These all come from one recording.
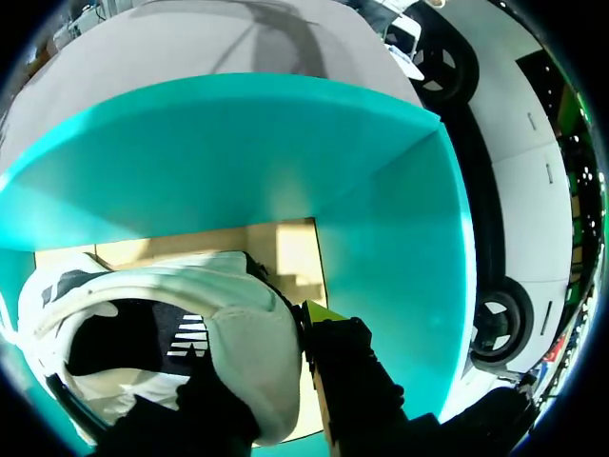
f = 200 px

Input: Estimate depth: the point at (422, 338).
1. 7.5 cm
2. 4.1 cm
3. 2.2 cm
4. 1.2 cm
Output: 1
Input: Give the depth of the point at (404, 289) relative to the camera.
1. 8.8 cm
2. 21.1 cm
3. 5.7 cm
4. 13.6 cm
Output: 1
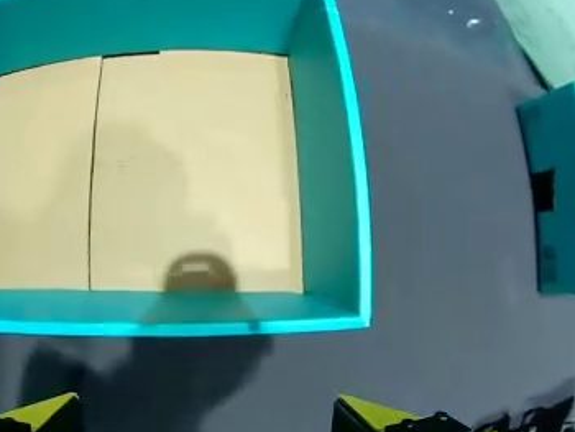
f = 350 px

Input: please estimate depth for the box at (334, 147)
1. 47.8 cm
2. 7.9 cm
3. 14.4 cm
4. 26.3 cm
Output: 4
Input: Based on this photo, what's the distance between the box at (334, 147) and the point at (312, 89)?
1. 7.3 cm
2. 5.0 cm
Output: 1
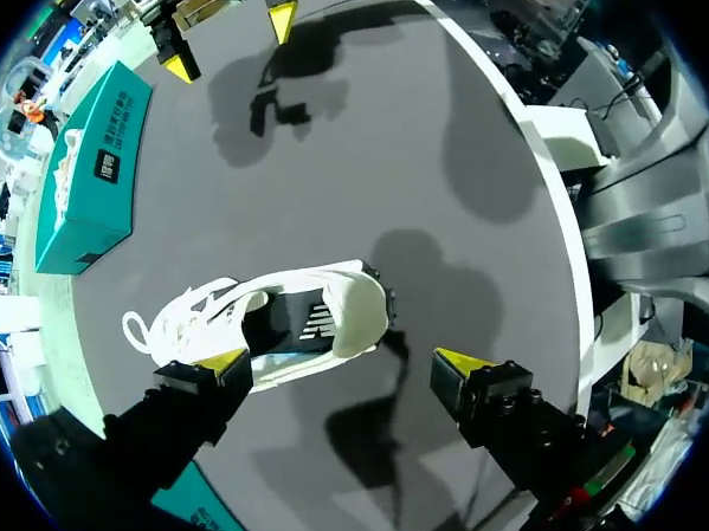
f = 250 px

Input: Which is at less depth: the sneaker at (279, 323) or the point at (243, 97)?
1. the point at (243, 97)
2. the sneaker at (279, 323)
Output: 2
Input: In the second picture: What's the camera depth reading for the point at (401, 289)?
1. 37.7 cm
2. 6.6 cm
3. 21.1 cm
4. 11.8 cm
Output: 1
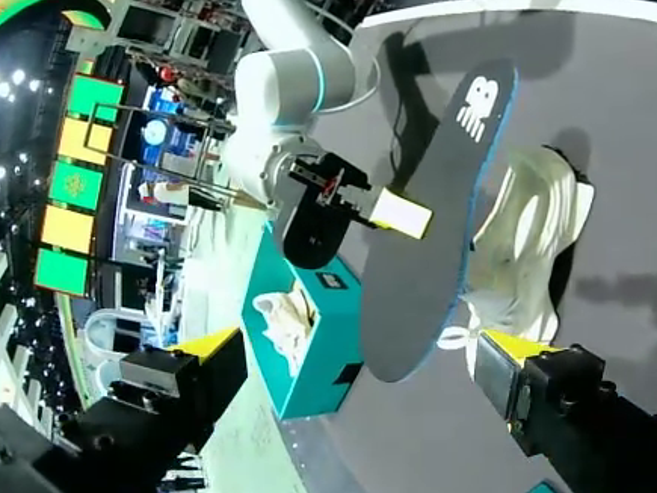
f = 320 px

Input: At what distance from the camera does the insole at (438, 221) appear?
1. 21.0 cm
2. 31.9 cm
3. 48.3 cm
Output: 1
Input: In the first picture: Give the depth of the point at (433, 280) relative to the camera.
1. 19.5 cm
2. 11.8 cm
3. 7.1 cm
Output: 3
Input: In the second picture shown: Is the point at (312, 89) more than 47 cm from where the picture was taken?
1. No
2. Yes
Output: 1
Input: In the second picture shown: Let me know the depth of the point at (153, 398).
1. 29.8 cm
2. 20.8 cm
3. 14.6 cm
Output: 1
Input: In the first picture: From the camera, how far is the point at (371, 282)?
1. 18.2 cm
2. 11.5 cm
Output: 2
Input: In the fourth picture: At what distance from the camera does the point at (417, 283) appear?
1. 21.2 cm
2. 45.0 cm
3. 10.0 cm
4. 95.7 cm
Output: 1
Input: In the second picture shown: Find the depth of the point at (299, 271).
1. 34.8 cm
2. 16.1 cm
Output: 1
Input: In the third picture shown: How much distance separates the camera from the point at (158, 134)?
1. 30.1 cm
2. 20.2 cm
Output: 1
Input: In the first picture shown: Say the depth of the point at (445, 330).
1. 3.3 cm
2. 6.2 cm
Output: 2
